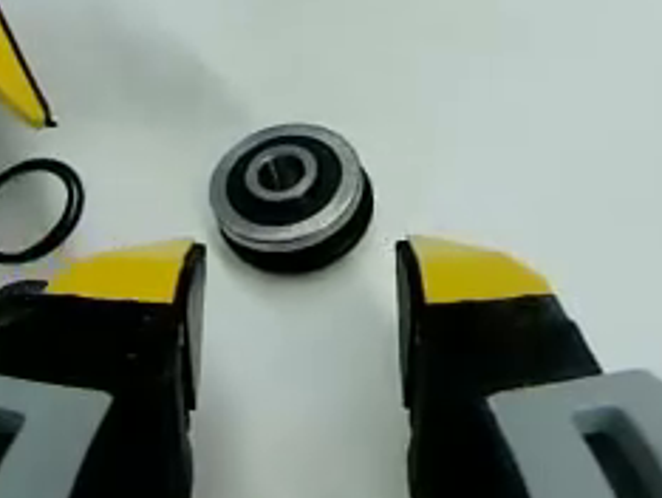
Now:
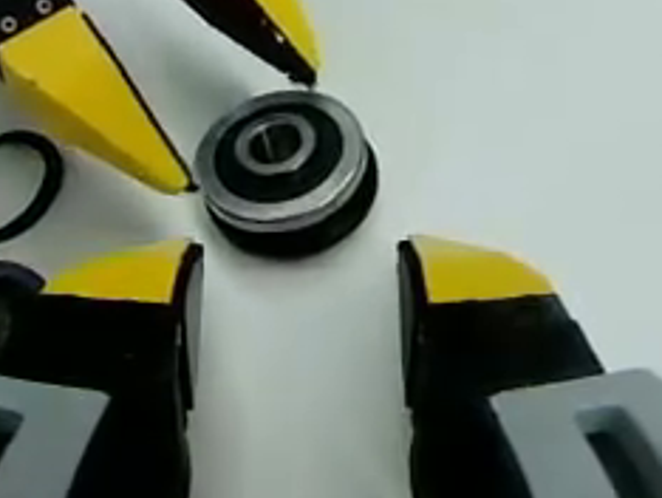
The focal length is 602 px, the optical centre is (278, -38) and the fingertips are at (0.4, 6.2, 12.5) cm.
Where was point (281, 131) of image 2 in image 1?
[286, 161]
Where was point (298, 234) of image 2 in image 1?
[301, 253]
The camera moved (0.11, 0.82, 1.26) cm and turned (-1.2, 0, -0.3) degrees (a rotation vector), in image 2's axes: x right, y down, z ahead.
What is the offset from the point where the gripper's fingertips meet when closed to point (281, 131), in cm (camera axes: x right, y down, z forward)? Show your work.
Match in image 1: (286, 161)
Lens distortion: too large to triangulate
Depth by eye: about 14.2 cm
Right of the camera = (x - centre x) * depth / focal length = (281 - 278) * 14.2 / 602 = 0.1 cm
Down from the camera = (y - centre y) * depth / focal length = (131 - (-38)) * 14.2 / 602 = 4.0 cm
Offset = (right, down, depth) - fingertips = (0.1, 4.0, 14.2) - (0.4, 6.2, 12.5) = (-0.3, -2.2, 1.7) cm
Between the fingers? no
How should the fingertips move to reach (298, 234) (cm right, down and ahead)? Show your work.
Match in image 1: (301, 253)
Lens distortion: too large to triangulate
Depth by eye: about 12.6 cm
Right of the camera: about 0.5 cm
Down from the camera: about 6.1 cm
Offset = (right, down, depth) - fingertips = (0.5, 6.1, 12.6) - (0.4, 6.2, 12.5) = (0.1, -0.1, 0.1) cm
Between the fingers? yes
